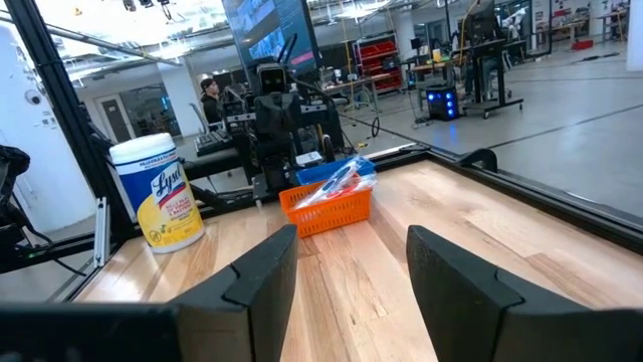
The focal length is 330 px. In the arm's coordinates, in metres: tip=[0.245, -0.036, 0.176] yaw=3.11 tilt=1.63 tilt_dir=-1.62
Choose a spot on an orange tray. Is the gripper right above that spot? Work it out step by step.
Orange tray: at (332, 214)
Spot straight below the gripper: below the image
Offset right in the image: about -0.028 m
Offset up in the image: about 0.390 m
Image right, in the arm's axes = (cos(yaw), sin(yaw)) = (cos(3.11), sin(3.11)) = (-1.000, 0.032)
Image up, in the arm's axes = (-sin(yaw), cos(yaw)) = (-0.032, -1.000)
Move = offset right * image right + offset up * image up = -0.028 * (-1.000, 0.032) + 0.390 * (-0.032, -1.000) = (0.016, -0.391) m
Goal = tip + move = (0.245, -0.036) + (0.016, -0.391) = (0.261, -0.427) m
Length of the move = sqrt(0.016^2 + (-0.391)^2) = 0.391 m
Lined up (within 0.02 m)? 0.391 >= 0.02, so no
